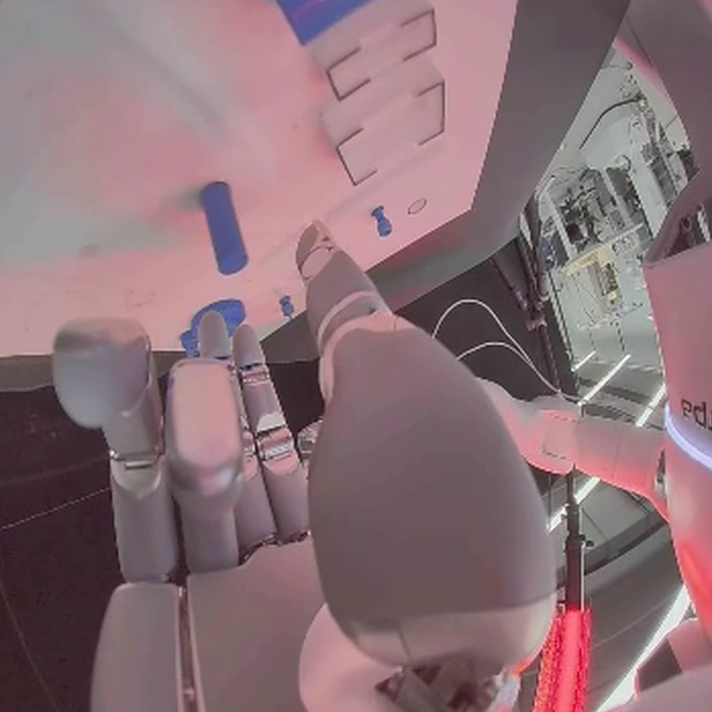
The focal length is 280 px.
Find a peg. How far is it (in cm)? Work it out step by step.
Pixel: (223, 225)
Edges: (211, 182), (235, 273)
Size in the image = sqrt((235 - 211)^2 + (273 - 182)^2) = 94 px
Real size ≈ 4.6 cm
Depth = focal length * real size / size in the image = 280 * 4.6 / 94 = 13.7 cm
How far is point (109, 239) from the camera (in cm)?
12.4
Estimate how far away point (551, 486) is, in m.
0.553
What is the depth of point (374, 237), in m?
0.283
